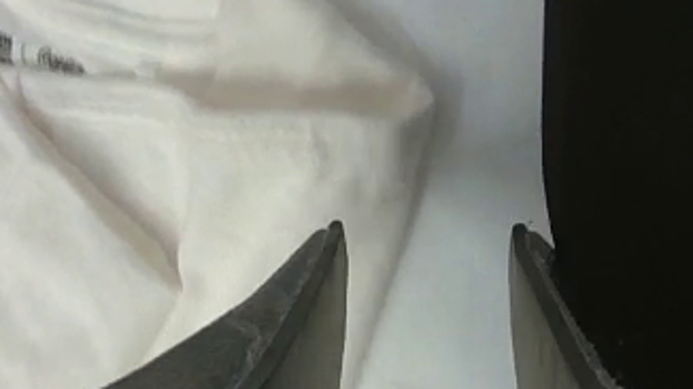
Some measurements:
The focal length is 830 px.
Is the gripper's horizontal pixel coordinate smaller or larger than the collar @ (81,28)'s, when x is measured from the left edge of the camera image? Larger.
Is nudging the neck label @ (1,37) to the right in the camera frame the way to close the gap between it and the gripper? Yes.
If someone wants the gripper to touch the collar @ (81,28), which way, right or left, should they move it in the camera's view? Left.
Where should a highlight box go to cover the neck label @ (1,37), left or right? Left.
